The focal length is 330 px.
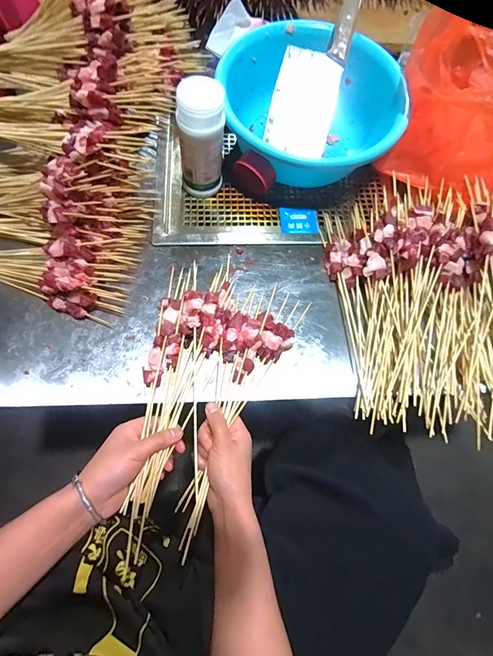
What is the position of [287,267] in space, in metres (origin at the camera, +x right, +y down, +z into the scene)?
(0.061, -0.092, 0.497)

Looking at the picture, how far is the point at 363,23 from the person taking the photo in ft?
1.985

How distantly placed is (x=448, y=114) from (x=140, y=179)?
1.613ft

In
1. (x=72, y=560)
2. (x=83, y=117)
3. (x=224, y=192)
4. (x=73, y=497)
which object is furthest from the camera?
(x=224, y=192)

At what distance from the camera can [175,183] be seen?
0.544m

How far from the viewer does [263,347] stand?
1.411ft

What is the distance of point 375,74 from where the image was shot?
531 millimetres

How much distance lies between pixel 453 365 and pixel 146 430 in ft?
1.280

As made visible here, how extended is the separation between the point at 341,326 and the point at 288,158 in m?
0.271

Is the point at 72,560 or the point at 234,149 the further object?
the point at 234,149

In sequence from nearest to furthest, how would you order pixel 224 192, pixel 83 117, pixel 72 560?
pixel 72 560
pixel 83 117
pixel 224 192

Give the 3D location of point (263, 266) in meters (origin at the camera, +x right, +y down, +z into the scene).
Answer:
(0.025, -0.092, 0.494)

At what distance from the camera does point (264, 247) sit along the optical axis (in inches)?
19.90

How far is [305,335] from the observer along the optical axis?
1.526ft

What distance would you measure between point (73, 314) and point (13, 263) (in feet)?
0.357

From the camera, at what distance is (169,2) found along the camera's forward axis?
1.921ft

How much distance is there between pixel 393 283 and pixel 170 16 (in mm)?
621

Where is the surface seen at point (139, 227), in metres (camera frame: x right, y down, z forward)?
(-0.156, -0.147, 0.478)

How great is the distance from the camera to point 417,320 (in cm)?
44.2

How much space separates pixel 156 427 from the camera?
40.2 centimetres

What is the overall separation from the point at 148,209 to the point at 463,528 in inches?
41.62

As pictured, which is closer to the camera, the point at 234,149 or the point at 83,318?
the point at 83,318

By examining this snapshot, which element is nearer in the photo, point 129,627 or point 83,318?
point 129,627
